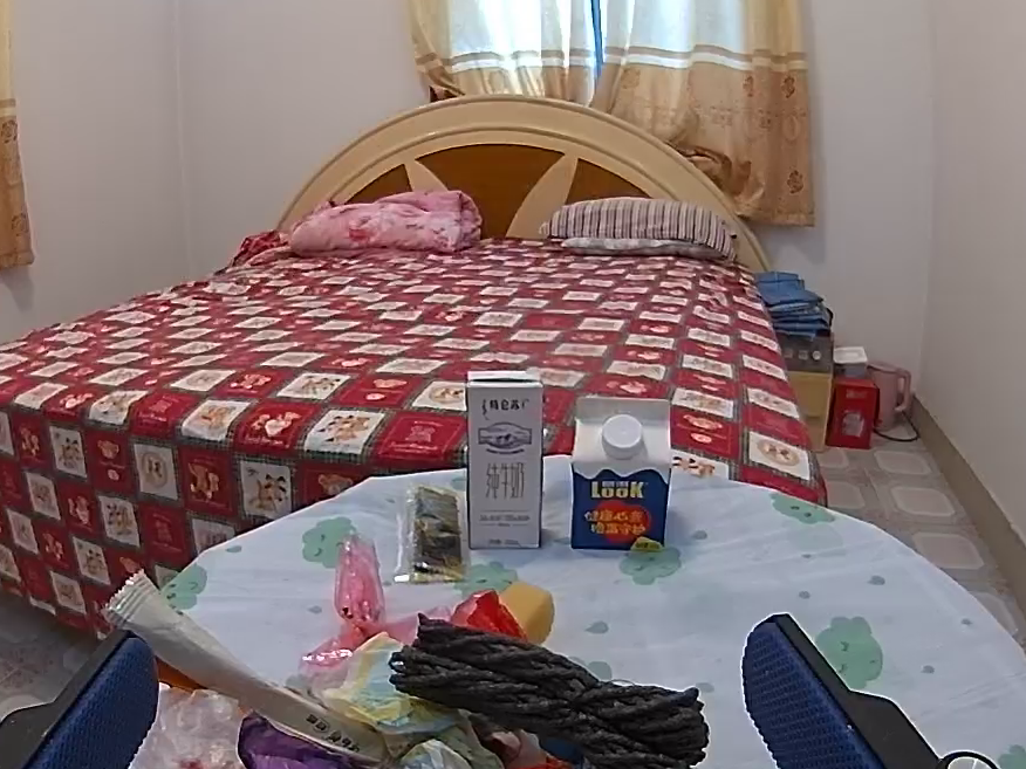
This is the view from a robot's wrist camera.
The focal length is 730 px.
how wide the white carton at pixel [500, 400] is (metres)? 0.055 metres or so.
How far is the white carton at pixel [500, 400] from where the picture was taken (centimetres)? Around 51.4 centimetres.
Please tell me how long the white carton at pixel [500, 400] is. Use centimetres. It measures roughly 13.7 centimetres.
